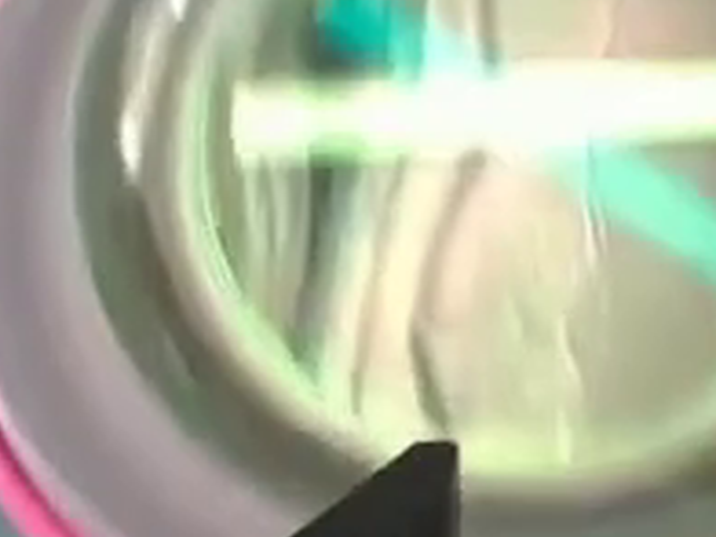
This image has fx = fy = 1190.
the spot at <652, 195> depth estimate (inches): 8.2
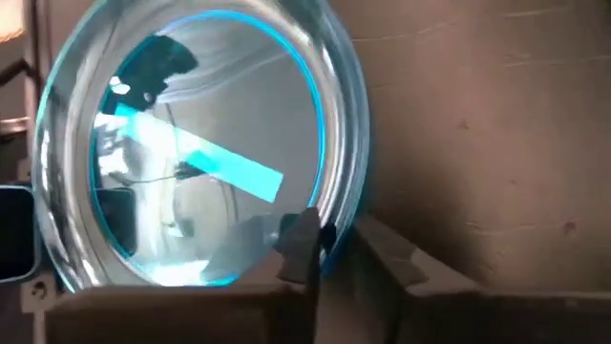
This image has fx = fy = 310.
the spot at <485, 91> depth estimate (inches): 4.0
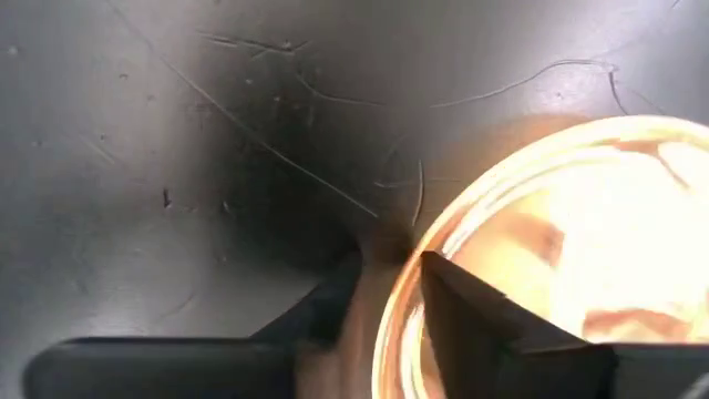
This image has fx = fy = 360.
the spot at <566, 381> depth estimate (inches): 1.7
